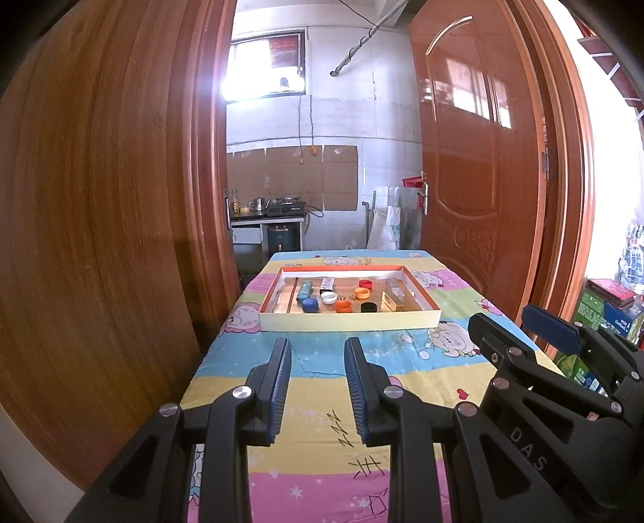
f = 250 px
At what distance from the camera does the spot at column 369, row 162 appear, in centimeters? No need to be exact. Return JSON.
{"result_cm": 221}
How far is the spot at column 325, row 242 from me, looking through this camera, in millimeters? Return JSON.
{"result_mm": 2418}
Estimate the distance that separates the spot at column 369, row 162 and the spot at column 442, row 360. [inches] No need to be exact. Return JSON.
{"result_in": 91}
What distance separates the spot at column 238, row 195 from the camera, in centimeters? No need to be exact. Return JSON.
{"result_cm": 230}
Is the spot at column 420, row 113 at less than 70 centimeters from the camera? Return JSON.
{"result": false}
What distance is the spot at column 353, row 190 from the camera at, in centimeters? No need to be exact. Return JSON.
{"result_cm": 230}
